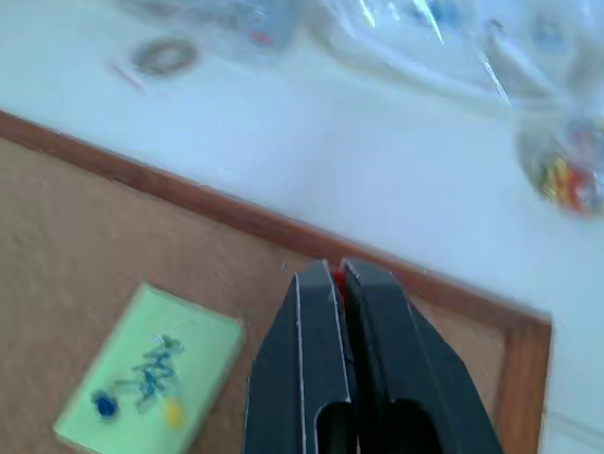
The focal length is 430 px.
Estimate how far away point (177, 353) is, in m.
0.190
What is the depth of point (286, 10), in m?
0.340
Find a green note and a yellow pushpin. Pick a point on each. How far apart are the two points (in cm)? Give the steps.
Green note: pixel (189, 342), depth ≈ 19.4 cm
Yellow pushpin: pixel (174, 414), depth ≈ 17.4 cm
Offset across the image ≈ 2.5 cm
Depth offset = 19.4 − 17.4 = 2.0 cm
Distance = √(offset across the image² + depth offset²) = √(2.5² + 2.0²) = 3.2 cm
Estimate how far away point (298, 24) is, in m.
0.344
